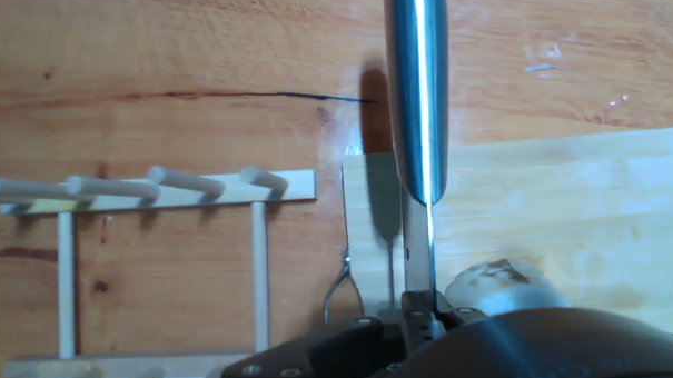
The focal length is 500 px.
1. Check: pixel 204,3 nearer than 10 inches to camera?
No.
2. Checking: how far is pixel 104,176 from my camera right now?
14.0 inches.
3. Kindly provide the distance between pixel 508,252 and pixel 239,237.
7.0 inches.
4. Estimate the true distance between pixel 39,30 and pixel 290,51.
7.2 inches.
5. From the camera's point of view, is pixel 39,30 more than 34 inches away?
No.
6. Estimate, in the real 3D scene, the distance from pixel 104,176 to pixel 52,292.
3.5 inches.
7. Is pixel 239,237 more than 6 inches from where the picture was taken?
Yes.
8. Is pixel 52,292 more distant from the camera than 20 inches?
No.
